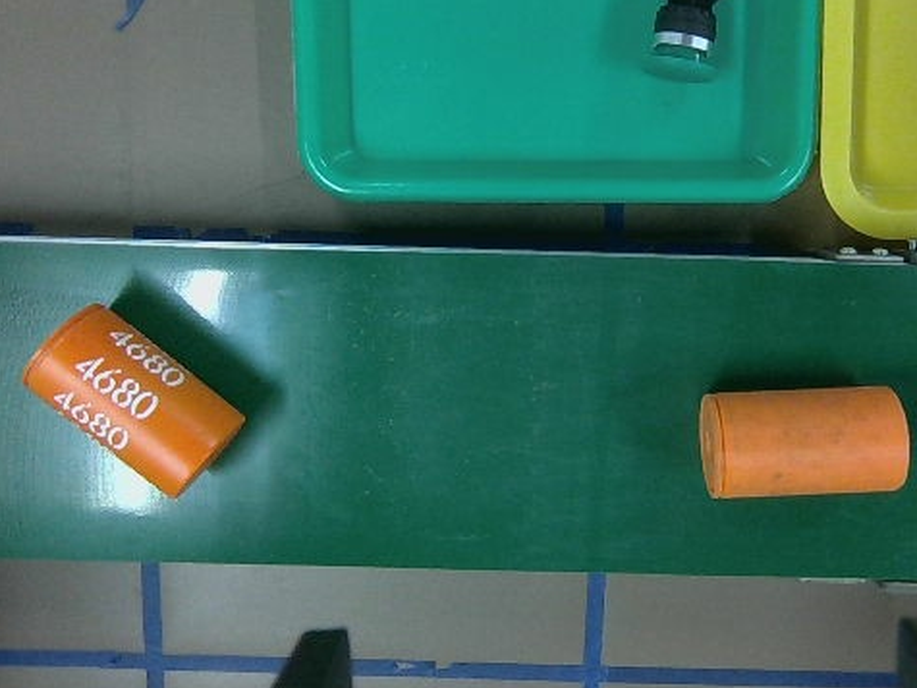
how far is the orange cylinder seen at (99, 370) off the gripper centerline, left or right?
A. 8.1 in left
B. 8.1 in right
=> A
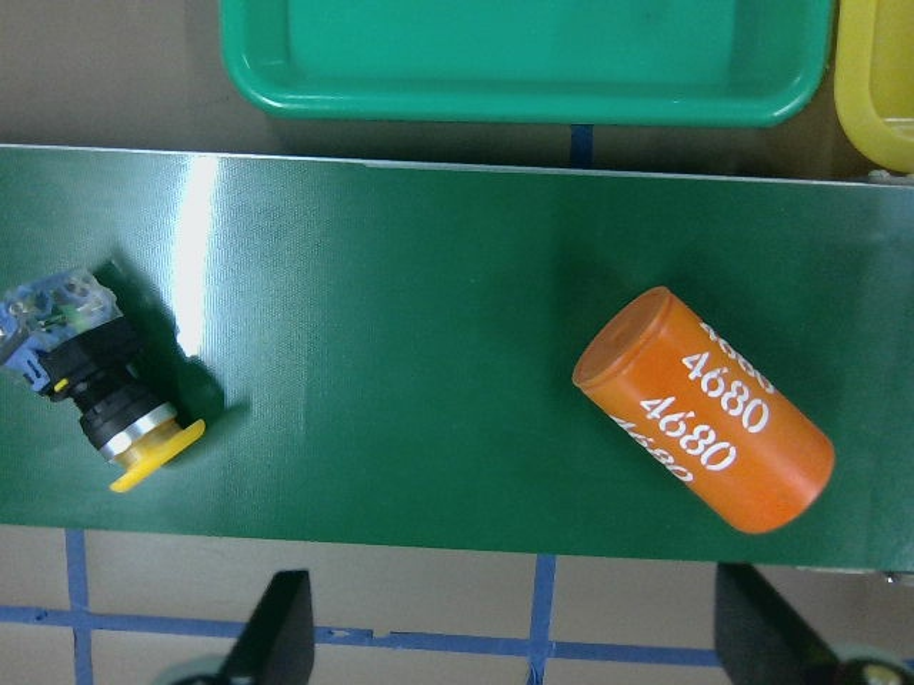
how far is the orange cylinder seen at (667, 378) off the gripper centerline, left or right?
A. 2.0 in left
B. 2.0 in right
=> B
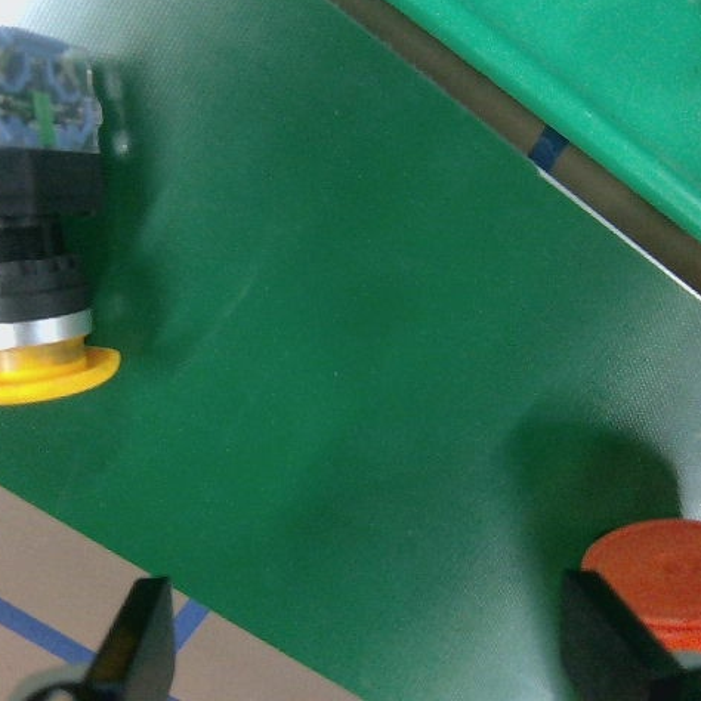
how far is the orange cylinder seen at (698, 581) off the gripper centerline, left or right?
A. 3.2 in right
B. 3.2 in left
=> A
